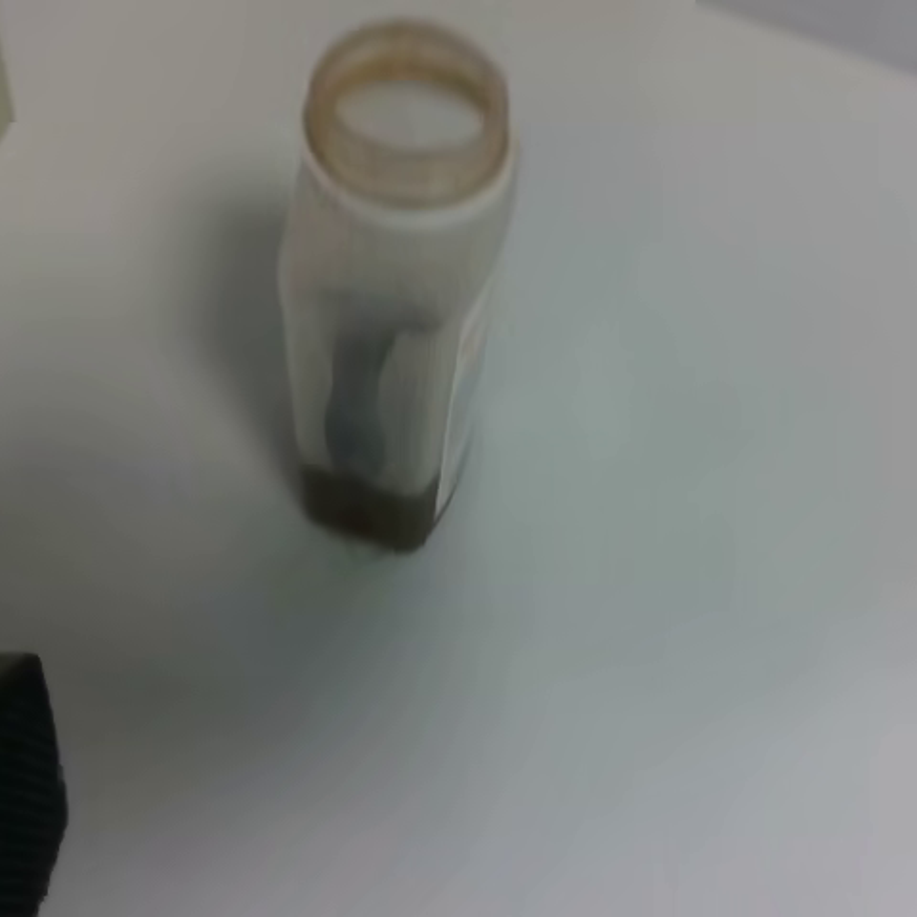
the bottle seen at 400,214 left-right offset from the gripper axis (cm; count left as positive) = +2.4
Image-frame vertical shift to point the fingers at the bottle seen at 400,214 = up
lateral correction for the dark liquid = left
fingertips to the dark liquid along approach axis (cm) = 19.0
